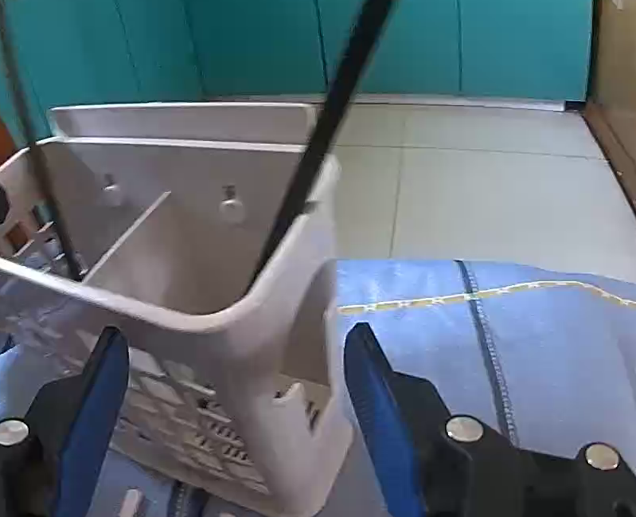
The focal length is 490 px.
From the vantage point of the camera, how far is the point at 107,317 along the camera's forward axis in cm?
12.0

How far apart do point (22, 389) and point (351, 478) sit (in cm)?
21.2

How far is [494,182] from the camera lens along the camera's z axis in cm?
115.8

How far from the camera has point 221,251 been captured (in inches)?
8.00

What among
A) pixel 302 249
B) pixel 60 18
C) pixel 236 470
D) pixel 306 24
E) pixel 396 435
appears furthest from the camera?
pixel 306 24

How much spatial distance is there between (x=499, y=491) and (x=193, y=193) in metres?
0.153

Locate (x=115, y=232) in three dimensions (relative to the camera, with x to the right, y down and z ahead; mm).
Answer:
(-91, -11, 209)

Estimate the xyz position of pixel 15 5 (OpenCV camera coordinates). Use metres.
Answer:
(-0.556, -0.472, 0.703)

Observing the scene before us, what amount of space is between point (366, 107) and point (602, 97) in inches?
29.83

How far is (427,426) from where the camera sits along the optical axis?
8.7 cm

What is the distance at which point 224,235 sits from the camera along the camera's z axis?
196mm

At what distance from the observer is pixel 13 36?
71.5cm

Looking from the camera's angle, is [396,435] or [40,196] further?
[40,196]

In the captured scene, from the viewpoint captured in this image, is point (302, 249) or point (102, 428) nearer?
point (102, 428)

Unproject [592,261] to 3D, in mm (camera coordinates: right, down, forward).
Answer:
(583, 19, 924)

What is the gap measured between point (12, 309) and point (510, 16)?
57.45 inches

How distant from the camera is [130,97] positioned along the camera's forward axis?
3.726 ft

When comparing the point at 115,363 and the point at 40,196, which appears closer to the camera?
the point at 115,363

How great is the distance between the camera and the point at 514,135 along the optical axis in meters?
1.319

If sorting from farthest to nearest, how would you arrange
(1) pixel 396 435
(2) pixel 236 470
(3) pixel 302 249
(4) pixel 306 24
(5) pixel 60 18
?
(4) pixel 306 24 → (5) pixel 60 18 → (2) pixel 236 470 → (3) pixel 302 249 → (1) pixel 396 435

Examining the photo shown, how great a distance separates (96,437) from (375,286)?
0.784ft

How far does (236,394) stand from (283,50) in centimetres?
146.2

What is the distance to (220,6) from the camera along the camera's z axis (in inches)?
52.65
